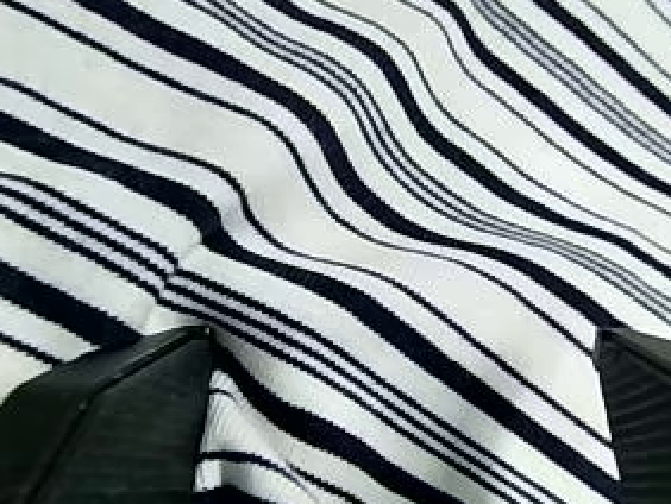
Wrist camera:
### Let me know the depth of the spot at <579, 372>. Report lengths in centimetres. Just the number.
11.0

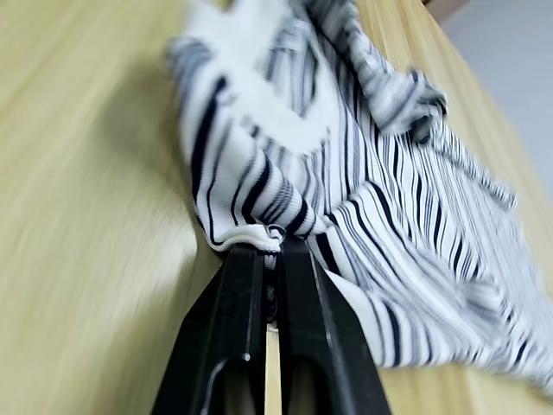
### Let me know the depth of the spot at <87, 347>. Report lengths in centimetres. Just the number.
7.6

